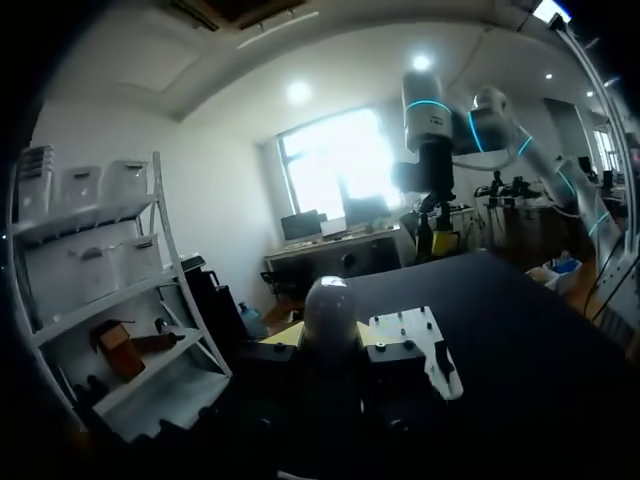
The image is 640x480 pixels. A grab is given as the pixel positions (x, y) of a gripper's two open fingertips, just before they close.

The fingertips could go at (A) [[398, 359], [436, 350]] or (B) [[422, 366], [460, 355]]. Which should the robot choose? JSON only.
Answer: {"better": "B", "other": "slips"}

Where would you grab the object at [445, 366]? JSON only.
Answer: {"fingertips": [[430, 369], [454, 363]]}

